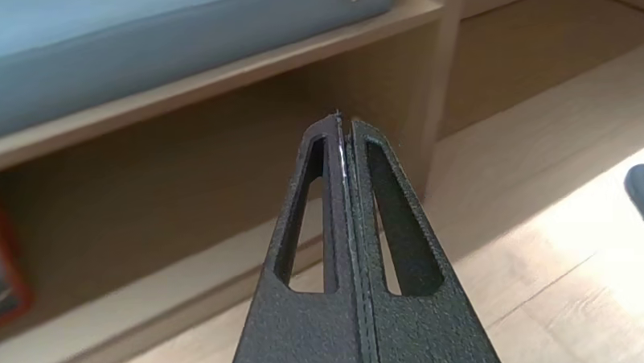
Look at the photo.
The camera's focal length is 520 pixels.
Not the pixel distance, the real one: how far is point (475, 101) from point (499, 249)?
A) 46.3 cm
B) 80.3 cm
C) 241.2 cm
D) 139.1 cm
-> A)
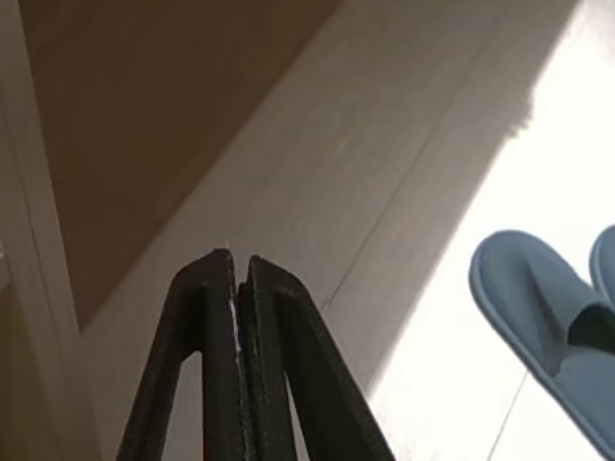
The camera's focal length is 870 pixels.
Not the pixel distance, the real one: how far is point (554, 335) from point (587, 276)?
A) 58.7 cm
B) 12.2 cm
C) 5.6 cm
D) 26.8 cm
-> B)
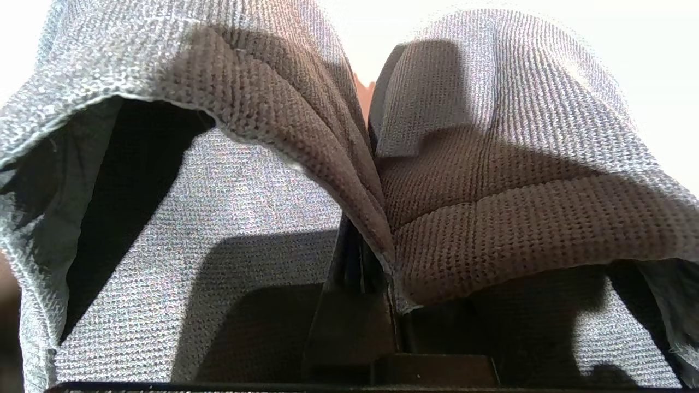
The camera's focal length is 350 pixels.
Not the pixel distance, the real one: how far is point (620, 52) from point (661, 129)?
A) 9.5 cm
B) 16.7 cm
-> A)
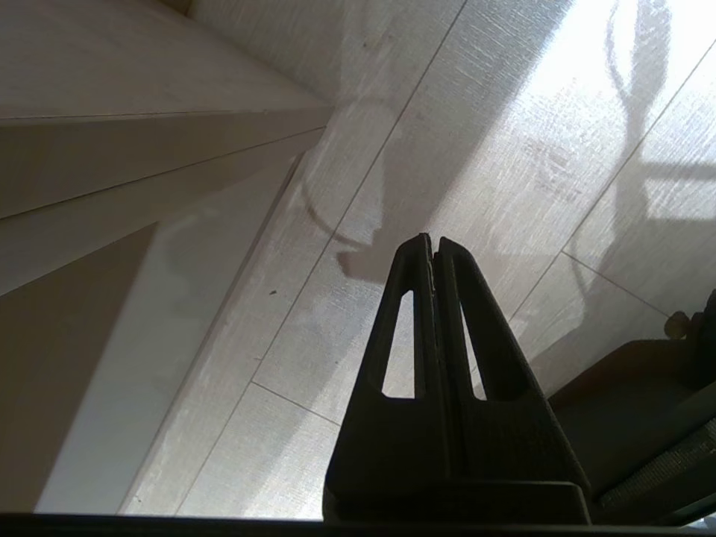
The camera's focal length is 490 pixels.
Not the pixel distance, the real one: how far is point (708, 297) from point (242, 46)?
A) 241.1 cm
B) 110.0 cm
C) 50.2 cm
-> C)
